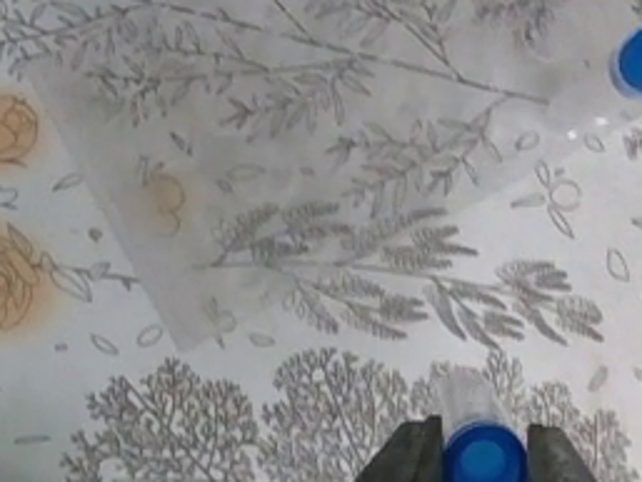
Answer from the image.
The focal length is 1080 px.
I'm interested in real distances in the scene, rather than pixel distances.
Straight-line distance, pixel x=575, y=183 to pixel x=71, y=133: 5 inches.
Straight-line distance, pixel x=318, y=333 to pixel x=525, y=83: 3 inches.
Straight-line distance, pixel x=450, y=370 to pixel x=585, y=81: 3 inches.
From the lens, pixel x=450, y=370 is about 11 inches away.
